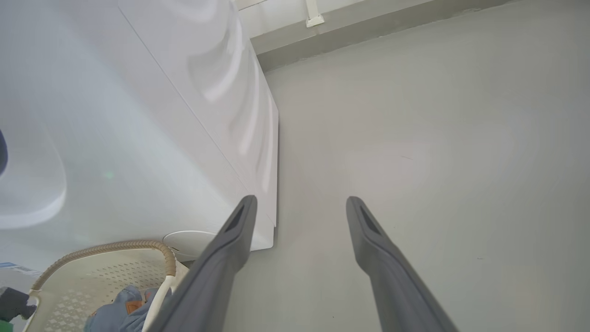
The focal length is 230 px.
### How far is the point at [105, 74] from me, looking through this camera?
0.159 m

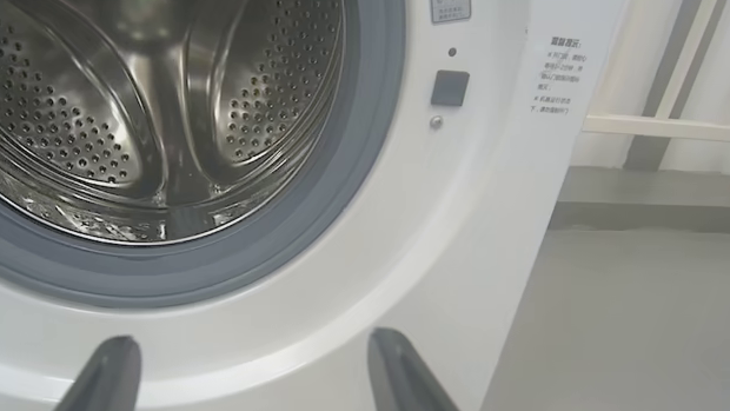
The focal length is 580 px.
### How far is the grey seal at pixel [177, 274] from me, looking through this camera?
0.390 m

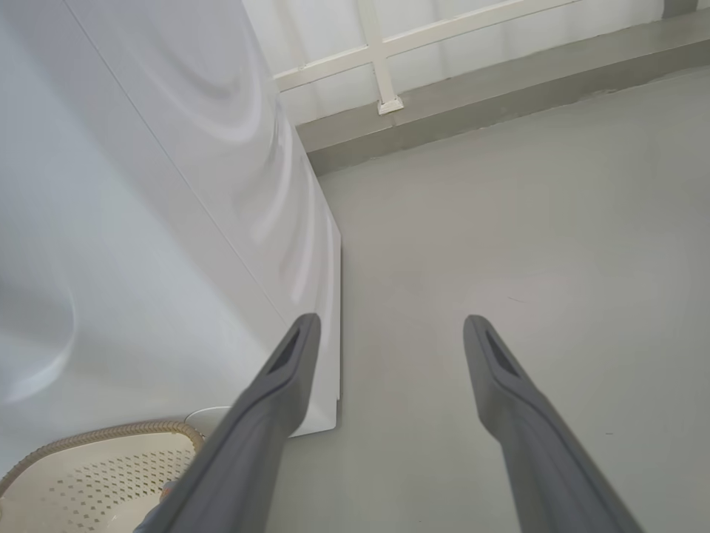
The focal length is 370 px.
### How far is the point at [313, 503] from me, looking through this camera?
0.419 m

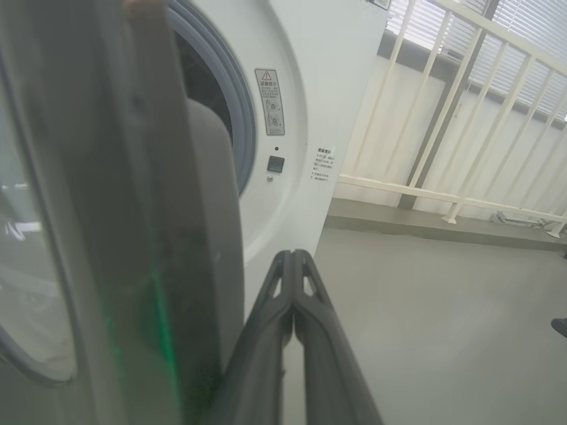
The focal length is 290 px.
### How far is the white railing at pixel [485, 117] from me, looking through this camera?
1.415 m

